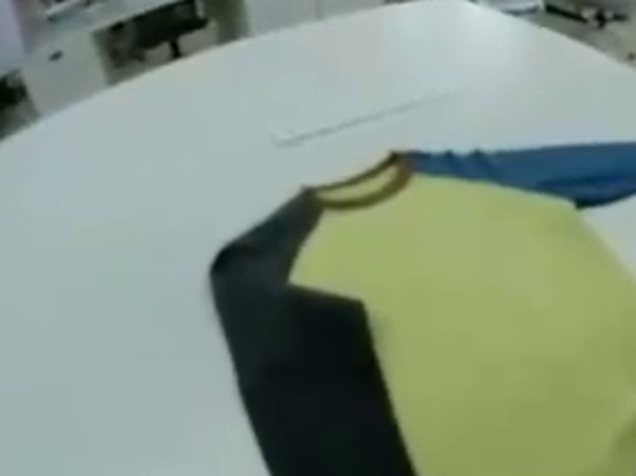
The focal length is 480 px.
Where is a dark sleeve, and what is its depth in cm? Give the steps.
Pixel: (303, 355)
Opposite edges: (252, 421), (382, 377)
Size in pixels = √((382 − 252)² + (421 − 377)²) = 137 px
True size ≈ 10.5 cm
Depth = focal length × true size / size in pixels = 480 × 10.5 / 137 = 36.8 cm
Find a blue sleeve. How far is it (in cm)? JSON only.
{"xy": [594, 174], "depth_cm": 53.2}
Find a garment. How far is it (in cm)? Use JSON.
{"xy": [454, 362], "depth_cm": 36.9}
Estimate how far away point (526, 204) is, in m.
0.494
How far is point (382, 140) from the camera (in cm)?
60.6
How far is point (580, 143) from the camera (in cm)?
59.0
